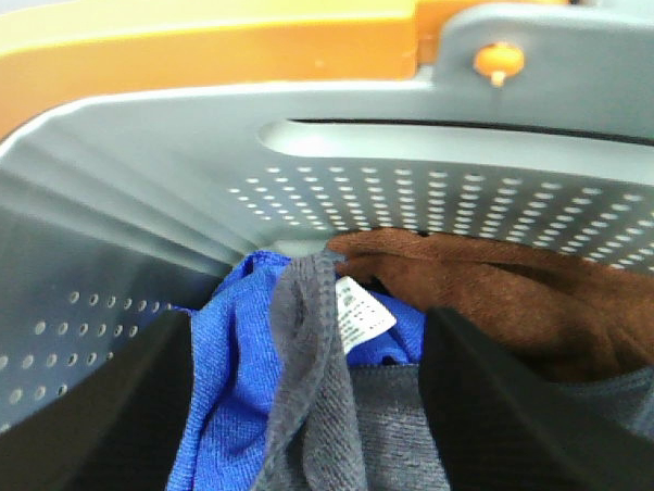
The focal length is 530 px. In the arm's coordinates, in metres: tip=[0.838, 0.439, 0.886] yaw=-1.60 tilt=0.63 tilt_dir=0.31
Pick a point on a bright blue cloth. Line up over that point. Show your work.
Bright blue cloth: pixel (231, 373)
Going straight down, the gripper lands at: (322, 344)
Offset right in the image ~ -0.039 m
Offset up in the image ~ -0.011 m
Image right, in the arm's axes = (cos(yaw), sin(yaw)) = (cos(-1.60), sin(-1.60)) = (-0.029, -1.000)
Image up, in the arm's axes = (-sin(yaw), cos(yaw)) = (1.000, -0.029)
Move = offset right * image right + offset up * image up = -0.039 * (-0.029, -1.000) + (-0.011) * (1.000, -0.029) = (-0.010, 0.039) m
Goal = tip + move = (0.838, 0.439) + (-0.010, 0.039) = (0.828, 0.478) m
Distance to move = sqrt((-0.010)**2 + 0.039**2) = 0.040 m
Already lined up (within 0.02 m)? 0.040 >= 0.02, so no
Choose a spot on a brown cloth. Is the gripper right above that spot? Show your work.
Brown cloth: pixel (502, 297)
Going straight down, the gripper lands at: (322, 344)
Offset right in the image ~ 0.057 m
Offset up in the image ~ 0.018 m
Image right, in the arm's axes = (cos(yaw), sin(yaw)) = (cos(-1.60), sin(-1.60)) = (-0.029, -1.000)
Image up, in the arm's axes = (-sin(yaw), cos(yaw)) = (1.000, -0.029)
Move = offset right * image right + offset up * image up = 0.057 * (-0.029, -1.000) + 0.018 * (1.000, -0.029) = (0.016, -0.058) m
Goal = tip + move = (0.838, 0.439) + (0.016, -0.058) = (0.854, 0.381) m
Distance to move = sqrt(0.016**2 + (-0.058)**2) = 0.060 m
Lined up (within 0.02 m)? 0.060 >= 0.02, so no
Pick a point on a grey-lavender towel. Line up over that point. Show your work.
Grey-lavender towel: pixel (317, 427)
Going straight down, the gripper lands at: (322, 344)
Offset right in the image ~ -0.002 m
Offset up in the image ~ -0.021 m
Image right, in the arm's axes = (cos(yaw), sin(yaw)) = (cos(-1.60), sin(-1.60)) = (-0.029, -1.000)
Image up, in the arm's axes = (-sin(yaw), cos(yaw)) = (1.000, -0.029)
Move = offset right * image right + offset up * image up = -0.002 * (-0.029, -1.000) + (-0.021) * (1.000, -0.029) = (-0.021, 0.003) m
Goal = tip + move = (0.838, 0.439) + (-0.021, 0.003) = (0.817, 0.442) m
Distance to move = sqrt((-0.021)**2 + 0.003**2) = 0.021 m
Already lined up (within 0.02 m)? 0.021 >= 0.02, so no
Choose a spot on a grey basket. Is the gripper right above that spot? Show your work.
Grey basket: pixel (123, 187)
Going straight down, the gripper lands at: (322, 344)
Offset right in the image ~ -0.062 m
Offset up in the image ~ 0.046 m
Image right, in the arm's axes = (cos(yaw), sin(yaw)) = (cos(-1.60), sin(-1.60)) = (-0.029, -1.000)
Image up, in the arm's axes = (-sin(yaw), cos(yaw)) = (1.000, -0.029)
Move = offset right * image right + offset up * image up = -0.062 * (-0.029, -1.000) + 0.046 * (1.000, -0.029) = (0.048, 0.061) m
Goal = tip + move = (0.838, 0.439) + (0.048, 0.061) = (0.886, 0.500) m
Distance to move = sqrt(0.048**2 + 0.061**2) = 0.078 m
Lined up (within 0.02 m)? 0.078 >= 0.02, so no
